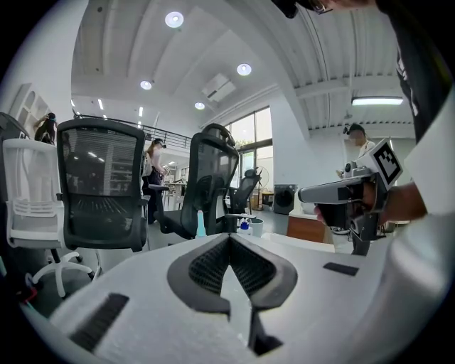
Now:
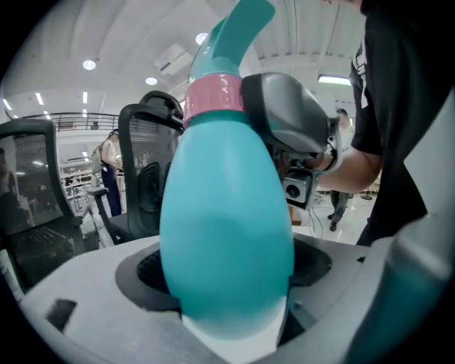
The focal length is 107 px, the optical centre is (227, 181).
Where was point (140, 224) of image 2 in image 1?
[190, 220]
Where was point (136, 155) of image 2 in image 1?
[199, 168]
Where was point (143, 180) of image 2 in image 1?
[199, 186]
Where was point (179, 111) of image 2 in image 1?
[231, 140]
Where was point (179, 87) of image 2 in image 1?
[223, 113]
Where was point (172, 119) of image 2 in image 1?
[226, 146]
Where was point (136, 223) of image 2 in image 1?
[187, 218]
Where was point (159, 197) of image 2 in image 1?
[209, 201]
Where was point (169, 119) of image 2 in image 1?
[224, 145]
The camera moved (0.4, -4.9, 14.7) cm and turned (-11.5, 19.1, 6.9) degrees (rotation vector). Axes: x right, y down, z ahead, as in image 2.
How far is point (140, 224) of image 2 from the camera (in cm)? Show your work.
Same point in image 1: (190, 220)
Lens distortion: too large to triangulate
Depth ≈ 38.7 cm
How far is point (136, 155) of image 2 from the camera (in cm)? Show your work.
Same point in image 1: (199, 168)
Lens distortion: too large to triangulate
Depth ≈ 35.8 cm
